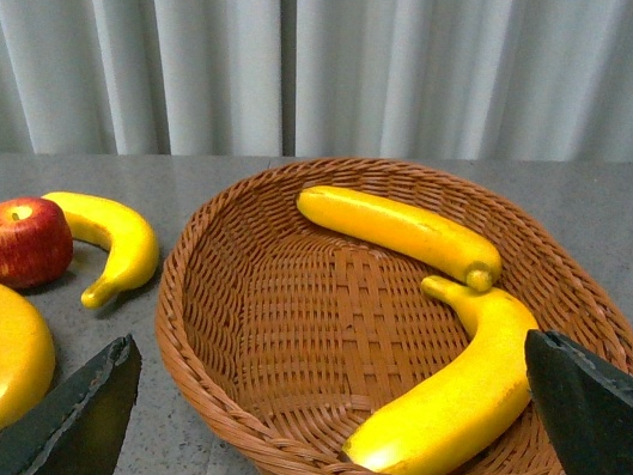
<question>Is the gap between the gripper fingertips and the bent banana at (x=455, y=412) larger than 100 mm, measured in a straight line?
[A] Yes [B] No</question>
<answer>A</answer>
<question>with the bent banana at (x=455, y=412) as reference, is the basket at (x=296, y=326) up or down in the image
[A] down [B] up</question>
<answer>B</answer>
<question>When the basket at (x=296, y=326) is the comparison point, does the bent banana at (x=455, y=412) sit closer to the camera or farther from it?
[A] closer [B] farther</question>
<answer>A</answer>
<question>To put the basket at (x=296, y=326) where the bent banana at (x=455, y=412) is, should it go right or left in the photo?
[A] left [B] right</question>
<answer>B</answer>
